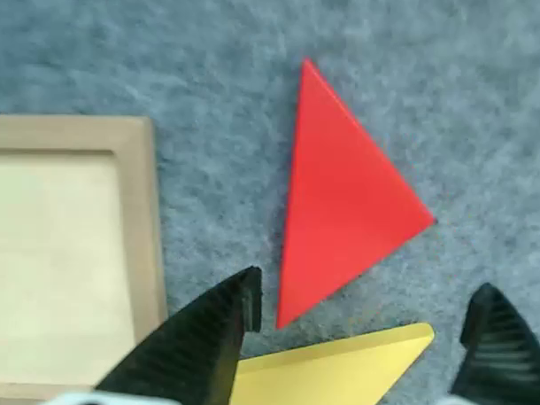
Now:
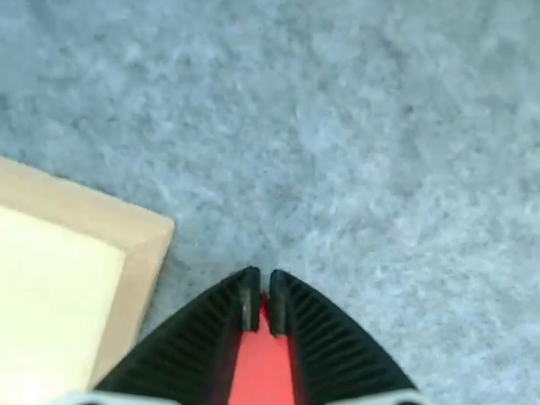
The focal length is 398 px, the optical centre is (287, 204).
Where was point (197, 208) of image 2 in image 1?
[168, 97]
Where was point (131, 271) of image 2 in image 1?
[132, 172]
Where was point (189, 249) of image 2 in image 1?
[178, 142]
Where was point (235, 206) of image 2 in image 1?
[197, 82]
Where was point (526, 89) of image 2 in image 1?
out of view
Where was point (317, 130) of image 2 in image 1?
out of view
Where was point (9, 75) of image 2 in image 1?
out of view
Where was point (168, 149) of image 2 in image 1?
[123, 50]
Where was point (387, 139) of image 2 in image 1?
out of view
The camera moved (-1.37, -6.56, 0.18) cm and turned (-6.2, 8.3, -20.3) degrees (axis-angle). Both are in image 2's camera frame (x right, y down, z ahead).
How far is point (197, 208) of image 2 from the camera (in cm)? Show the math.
Same point in image 1: (168, 97)
Lens distortion: small
Corrected for the turn = (168, 97) rotated by (6.2, -8.3, 20.3) degrees = (154, -6)
Shift in y = -6 - 208 = -214 px
Pixels from centre = -6 - 204 = -210 px
Depth = (focal length * move down - pixels from centre * move ahead) / shift = (398 * (-6.56) - (-210) * 0.18) / (-214) = (-2610.88 - (-37.8)) / (-214) = -2573.08 / (-214) = 12.0 cm
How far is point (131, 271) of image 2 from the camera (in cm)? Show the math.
Same point in image 1: (132, 172)
Lens distortion: small
Corrected for the turn = (132, 172) rotated by (6.2, -8.3, 20.3) degrees = (89, 57)
Shift in y = 57 - 271 = -214 px
Pixels from centre = 57 - 204 = -147 px
Depth = (focal length * move down - pixels from centre * move ahead) / shift = (398 * (-6.56) - (-147) * 0.18) / (-214) = (-2610.88 - (-26.46)) / (-214) = -2584.42 / (-214) = 12.1 cm
